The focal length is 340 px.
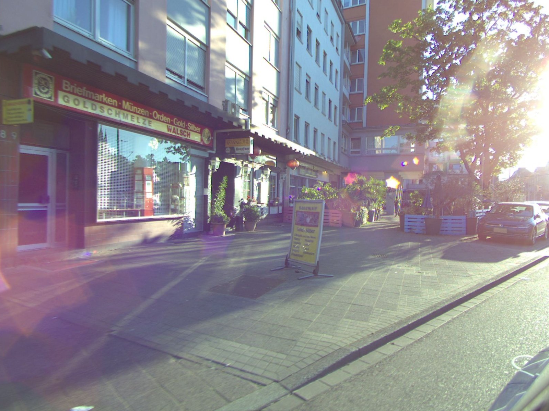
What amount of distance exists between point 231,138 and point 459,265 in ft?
26.4

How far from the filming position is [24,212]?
22.1 feet

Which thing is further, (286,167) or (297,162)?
(286,167)

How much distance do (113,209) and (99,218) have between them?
622 mm

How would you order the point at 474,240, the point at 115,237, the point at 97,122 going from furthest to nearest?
the point at 474,240, the point at 115,237, the point at 97,122

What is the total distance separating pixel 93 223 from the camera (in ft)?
24.5

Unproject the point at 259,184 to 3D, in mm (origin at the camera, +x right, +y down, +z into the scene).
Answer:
(-704, -910, 15338)

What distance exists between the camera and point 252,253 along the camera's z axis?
8.39m

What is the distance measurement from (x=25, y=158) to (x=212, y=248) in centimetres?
451

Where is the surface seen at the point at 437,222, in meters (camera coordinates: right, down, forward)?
(6.85, 0.70, 14.75)

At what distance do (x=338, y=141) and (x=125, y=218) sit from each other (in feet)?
80.1

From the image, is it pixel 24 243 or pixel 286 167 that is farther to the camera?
pixel 286 167

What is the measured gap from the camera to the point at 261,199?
15.4 meters

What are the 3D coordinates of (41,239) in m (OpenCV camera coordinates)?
(-4.95, 0.71, 6.99)

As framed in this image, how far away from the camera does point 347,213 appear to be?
1682 cm

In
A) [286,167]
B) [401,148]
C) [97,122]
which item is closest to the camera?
[97,122]

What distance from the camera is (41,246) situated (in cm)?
704

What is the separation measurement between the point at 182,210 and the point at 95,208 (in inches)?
118

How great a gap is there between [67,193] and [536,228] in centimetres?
1465

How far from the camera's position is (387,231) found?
1523cm

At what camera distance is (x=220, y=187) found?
11.3 meters

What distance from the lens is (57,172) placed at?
24.1ft

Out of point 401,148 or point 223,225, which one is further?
point 401,148
